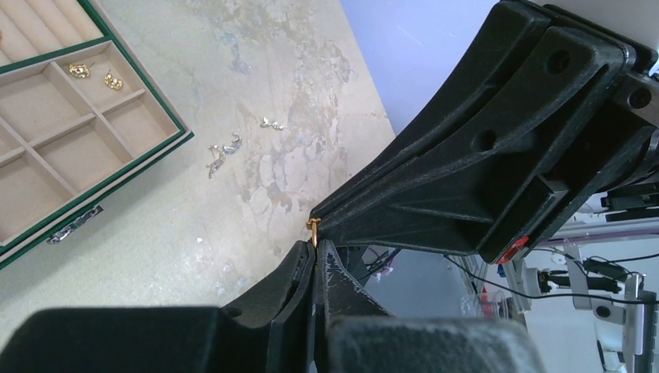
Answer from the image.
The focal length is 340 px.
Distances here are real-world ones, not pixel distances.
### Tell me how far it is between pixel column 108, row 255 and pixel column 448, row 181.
roughly 28.0 centimeters

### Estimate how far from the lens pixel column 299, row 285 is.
It's roughly 9.1 centimeters from the lens.

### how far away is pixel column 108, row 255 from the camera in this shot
Roughly 28.2 centimeters.

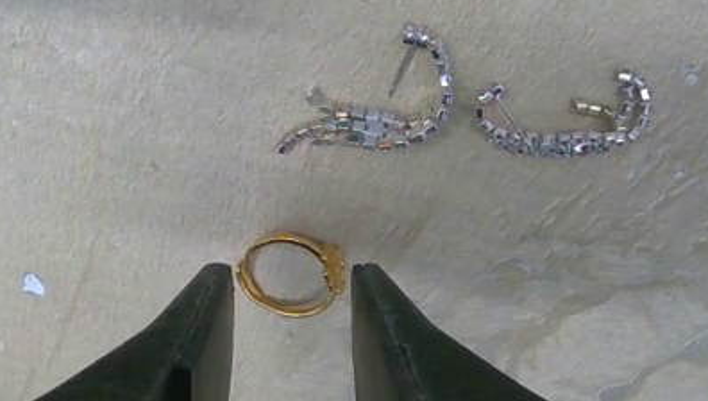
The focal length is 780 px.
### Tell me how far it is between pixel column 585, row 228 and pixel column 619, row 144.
roughly 1.9 centimeters

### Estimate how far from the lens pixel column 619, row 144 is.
It's roughly 15.2 centimeters from the lens.

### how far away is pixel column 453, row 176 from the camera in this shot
Roughly 15.7 centimeters.

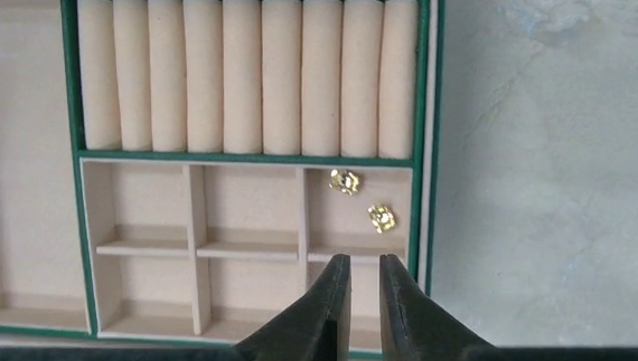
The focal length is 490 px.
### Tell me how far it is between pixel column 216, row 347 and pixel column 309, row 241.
roughly 6.4 centimeters

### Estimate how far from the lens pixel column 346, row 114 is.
It's roughly 20.1 centimeters from the lens.

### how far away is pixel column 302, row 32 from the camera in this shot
Roughly 20.2 centimeters.

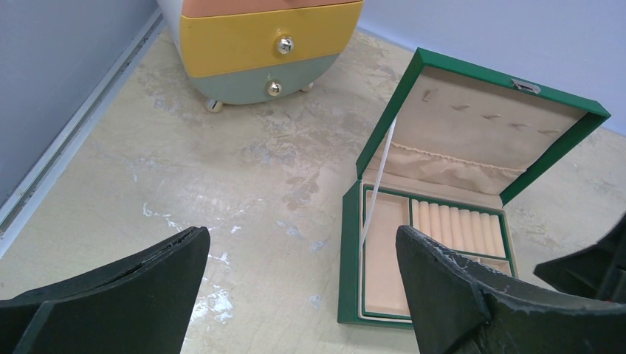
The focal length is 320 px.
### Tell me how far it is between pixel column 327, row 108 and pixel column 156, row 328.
roughly 46.6 centimeters

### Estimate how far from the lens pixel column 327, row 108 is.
It's roughly 52.9 centimeters from the lens.

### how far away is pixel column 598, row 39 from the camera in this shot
Roughly 58.3 centimeters.

